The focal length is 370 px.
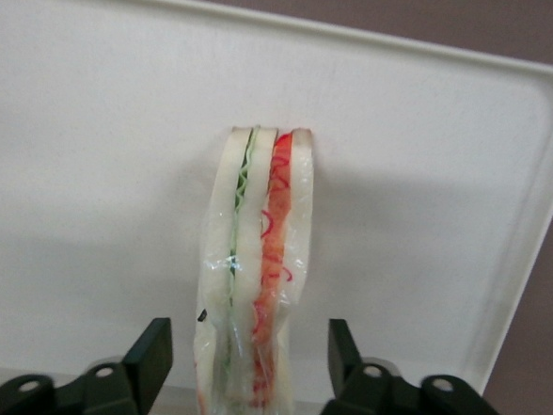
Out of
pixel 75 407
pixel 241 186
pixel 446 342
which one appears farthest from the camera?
pixel 446 342

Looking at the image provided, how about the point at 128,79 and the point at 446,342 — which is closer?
the point at 128,79

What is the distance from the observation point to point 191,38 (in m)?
0.199

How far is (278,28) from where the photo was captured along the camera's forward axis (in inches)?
7.83

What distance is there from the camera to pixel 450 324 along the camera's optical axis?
0.251 metres

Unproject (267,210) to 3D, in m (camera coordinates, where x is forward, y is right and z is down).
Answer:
(0.166, -0.004, 0.001)

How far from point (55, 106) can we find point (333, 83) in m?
0.157

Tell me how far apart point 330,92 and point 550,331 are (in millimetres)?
229

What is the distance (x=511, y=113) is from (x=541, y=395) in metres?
0.213

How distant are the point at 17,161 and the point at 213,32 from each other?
0.136m

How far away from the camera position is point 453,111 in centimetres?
21.1

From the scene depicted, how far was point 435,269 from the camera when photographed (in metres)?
0.239

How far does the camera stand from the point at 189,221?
227mm

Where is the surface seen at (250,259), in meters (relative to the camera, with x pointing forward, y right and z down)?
(0.158, -0.011, 0.023)

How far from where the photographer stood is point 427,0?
0.197 m

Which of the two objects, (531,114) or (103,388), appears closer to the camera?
(103,388)

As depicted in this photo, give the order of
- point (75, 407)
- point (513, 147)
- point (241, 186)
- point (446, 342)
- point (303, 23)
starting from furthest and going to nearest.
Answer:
point (446, 342), point (513, 147), point (303, 23), point (241, 186), point (75, 407)

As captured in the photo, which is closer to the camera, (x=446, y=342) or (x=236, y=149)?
(x=236, y=149)

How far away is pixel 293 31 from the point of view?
199 mm

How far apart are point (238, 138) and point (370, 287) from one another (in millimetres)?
130

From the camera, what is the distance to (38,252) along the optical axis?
0.230 meters

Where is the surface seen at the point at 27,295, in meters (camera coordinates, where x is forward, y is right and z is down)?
(0.238, -0.163, 0.058)

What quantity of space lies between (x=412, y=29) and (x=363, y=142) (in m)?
0.066
